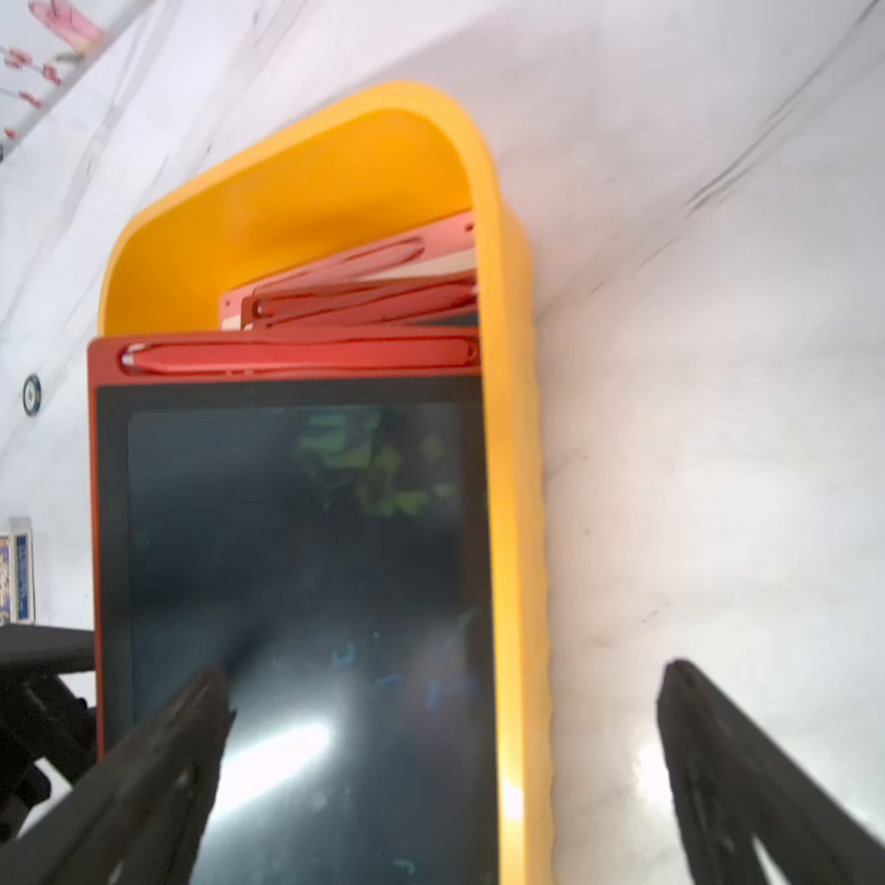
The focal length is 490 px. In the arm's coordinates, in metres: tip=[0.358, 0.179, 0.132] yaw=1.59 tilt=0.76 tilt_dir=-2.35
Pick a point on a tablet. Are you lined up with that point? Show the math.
Tablet: pixel (292, 545)
Going straight down, the gripper lands at: (606, 582)
Error right in the picture ≈ -0.073 m
Error up in the picture ≈ 0.017 m
Picture right, in the arm's axes = (cos(yaw), sin(yaw)) = (cos(1.59), sin(1.59)) = (-0.019, 1.000)
Picture up, in the arm's axes = (-sin(yaw), cos(yaw)) = (-1.000, -0.019)
Move = error right · picture right + error up · picture up = -0.073 · (-0.019, 1.000) + 0.017 · (-1.000, -0.019) = (-0.016, -0.073) m
Target = tip + move = (0.358, 0.179) + (-0.016, -0.073) = (0.342, 0.106) m
Distance to move = √((-0.016)² + (-0.073)²) = 0.075 m
Lined up (within 0.02 m)? 0.075 ≥ 0.02, so no
